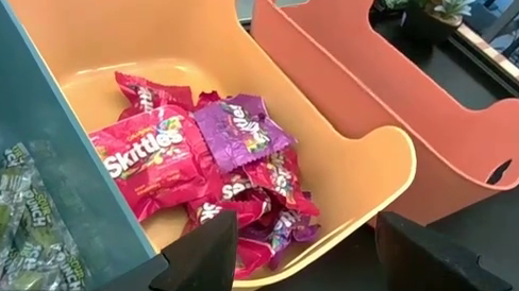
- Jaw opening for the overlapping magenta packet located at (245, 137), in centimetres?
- About 5.6 centimetres across.
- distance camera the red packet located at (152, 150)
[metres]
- Looks like 0.246 metres.
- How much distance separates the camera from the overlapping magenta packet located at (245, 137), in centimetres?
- The overlapping magenta packet located at (245, 137) sits about 25.9 centimetres away.
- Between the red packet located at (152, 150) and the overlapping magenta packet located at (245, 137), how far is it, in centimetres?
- I'd say 6.7 centimetres.
